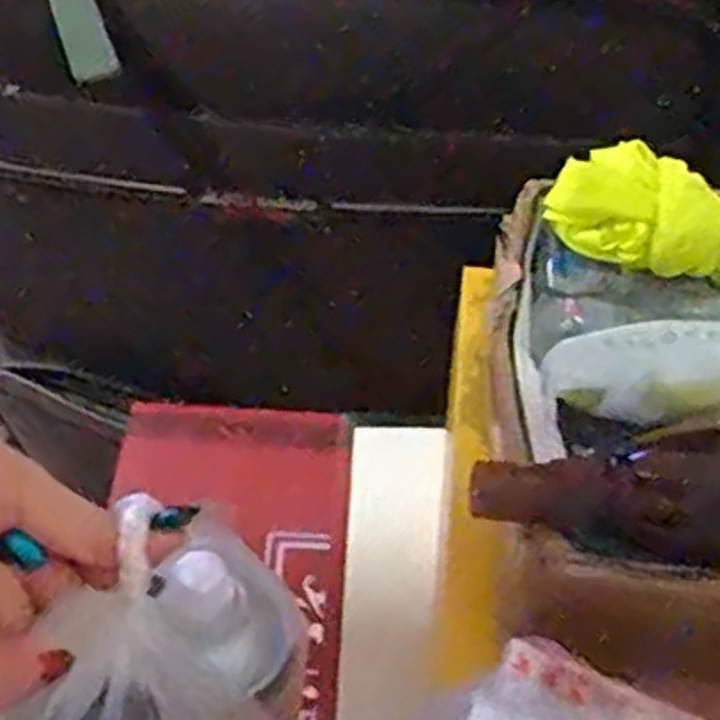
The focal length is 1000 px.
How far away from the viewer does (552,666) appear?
0.311 metres

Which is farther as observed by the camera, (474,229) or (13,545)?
(474,229)

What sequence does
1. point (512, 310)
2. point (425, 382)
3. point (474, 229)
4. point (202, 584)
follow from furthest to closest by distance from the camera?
point (425, 382) > point (474, 229) > point (512, 310) > point (202, 584)

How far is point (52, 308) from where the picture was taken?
62.0 centimetres

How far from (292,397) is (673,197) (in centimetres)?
28.7

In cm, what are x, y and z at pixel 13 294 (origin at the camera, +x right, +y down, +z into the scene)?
(-21.1, -4.0, 62.1)

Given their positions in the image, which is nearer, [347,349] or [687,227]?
[687,227]

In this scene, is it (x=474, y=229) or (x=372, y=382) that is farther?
(x=372, y=382)

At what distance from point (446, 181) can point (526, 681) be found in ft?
0.925

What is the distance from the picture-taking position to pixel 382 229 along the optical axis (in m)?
0.539

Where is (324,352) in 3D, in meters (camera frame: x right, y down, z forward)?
(-0.021, -0.004, 0.587)

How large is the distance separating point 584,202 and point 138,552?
0.688ft

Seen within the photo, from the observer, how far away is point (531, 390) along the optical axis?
358 millimetres

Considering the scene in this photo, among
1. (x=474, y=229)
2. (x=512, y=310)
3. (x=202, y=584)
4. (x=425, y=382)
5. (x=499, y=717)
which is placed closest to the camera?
(x=499, y=717)

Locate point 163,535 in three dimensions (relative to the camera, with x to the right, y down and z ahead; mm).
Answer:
(-60, 54, 314)

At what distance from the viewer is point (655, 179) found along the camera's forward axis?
1.243ft

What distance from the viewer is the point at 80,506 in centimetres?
31.7

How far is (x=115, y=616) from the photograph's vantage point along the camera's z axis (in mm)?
309

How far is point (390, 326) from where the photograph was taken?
0.565 m

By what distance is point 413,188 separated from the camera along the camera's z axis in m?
0.523

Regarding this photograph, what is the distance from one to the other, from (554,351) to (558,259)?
0.179 feet

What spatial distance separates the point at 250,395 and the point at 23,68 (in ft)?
0.736
